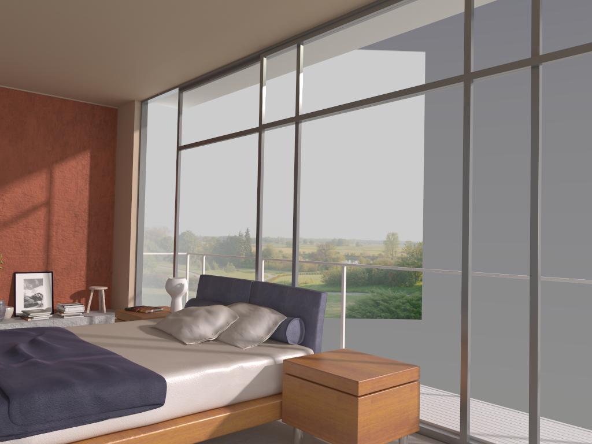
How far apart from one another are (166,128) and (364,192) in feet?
32.0

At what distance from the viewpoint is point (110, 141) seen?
7.32 metres

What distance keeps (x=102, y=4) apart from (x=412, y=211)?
69.8 ft

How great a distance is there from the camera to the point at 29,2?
13.4 ft

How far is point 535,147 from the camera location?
9.95ft

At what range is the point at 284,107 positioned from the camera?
79.1 ft

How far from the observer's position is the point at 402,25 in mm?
4384

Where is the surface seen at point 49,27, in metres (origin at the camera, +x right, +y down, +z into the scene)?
(-2.20, -1.74, 4.58)

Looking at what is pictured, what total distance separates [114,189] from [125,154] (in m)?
0.58

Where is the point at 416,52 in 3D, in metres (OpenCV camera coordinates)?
(5.74, -8.08, 24.41)

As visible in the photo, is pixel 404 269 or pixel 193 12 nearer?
pixel 193 12

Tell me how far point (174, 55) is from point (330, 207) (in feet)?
62.5

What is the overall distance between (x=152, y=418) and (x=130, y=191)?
15.5 ft

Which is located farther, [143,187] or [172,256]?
[172,256]

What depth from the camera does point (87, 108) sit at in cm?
712

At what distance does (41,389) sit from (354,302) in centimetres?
2208

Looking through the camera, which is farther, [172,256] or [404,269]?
[172,256]

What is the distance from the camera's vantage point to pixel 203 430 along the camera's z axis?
113 inches

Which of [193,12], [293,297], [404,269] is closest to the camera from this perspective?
[293,297]

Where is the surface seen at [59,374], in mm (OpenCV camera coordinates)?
(-1205, 779, 2611)

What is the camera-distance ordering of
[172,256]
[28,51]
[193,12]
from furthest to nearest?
[172,256] > [28,51] > [193,12]

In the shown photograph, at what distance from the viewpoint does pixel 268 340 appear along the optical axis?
376cm

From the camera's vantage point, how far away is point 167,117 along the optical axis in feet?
78.4
